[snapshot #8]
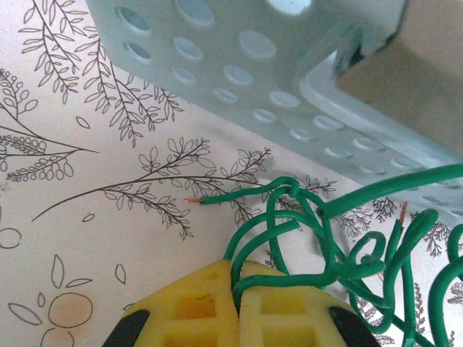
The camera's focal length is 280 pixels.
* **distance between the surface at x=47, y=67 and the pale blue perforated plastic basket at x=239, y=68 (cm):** 7.4
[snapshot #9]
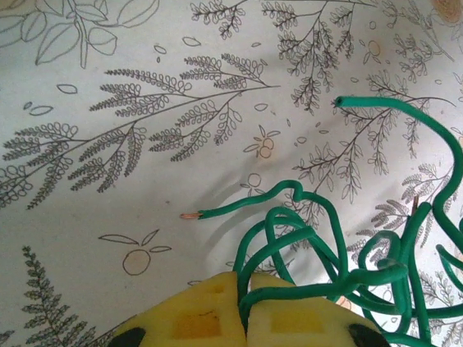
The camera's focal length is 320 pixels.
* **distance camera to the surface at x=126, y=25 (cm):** 11.0
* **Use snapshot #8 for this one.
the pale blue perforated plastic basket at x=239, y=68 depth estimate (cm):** 7.3
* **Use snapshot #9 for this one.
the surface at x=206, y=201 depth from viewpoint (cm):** 11.5
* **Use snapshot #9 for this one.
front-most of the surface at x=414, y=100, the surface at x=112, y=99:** surface at x=112, y=99
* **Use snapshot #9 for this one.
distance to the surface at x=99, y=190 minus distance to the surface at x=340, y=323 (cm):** 3.7
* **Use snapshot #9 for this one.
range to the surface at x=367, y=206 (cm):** 15.2
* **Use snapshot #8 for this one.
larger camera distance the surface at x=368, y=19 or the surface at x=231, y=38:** surface at x=231, y=38
